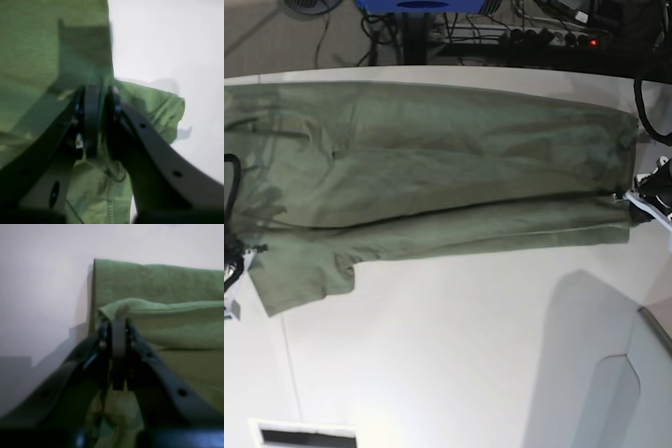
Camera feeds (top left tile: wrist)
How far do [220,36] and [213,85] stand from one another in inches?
1.53

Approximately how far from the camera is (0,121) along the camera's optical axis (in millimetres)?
124

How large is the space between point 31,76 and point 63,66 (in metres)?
0.024

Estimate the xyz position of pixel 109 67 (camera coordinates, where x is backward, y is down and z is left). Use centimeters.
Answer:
(-12.2, -3.2, 0.2)

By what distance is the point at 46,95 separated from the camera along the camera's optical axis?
0.407 feet

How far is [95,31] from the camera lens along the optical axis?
11.1 centimetres

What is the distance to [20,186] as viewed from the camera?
0.049 m

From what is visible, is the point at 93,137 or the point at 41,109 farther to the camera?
the point at 41,109

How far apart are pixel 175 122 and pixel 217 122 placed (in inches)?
2.05

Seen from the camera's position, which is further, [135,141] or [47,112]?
[47,112]

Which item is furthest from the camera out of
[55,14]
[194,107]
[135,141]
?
[194,107]

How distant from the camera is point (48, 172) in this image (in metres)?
0.059

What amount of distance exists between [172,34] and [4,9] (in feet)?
0.368

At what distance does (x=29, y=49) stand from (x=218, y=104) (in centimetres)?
16.3

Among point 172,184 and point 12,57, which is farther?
point 12,57

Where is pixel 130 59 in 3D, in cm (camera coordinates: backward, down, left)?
(-12.9, -3.9, -1.3)

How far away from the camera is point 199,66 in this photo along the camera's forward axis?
140 millimetres

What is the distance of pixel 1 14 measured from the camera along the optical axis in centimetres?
10.0

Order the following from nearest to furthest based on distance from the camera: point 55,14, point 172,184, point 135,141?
1. point 172,184
2. point 135,141
3. point 55,14

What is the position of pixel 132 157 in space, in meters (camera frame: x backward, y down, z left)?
(-0.080, 0.021, -0.009)

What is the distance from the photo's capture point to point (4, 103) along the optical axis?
0.121m

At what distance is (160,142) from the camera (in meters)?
0.074

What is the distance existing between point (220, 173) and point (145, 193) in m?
0.188
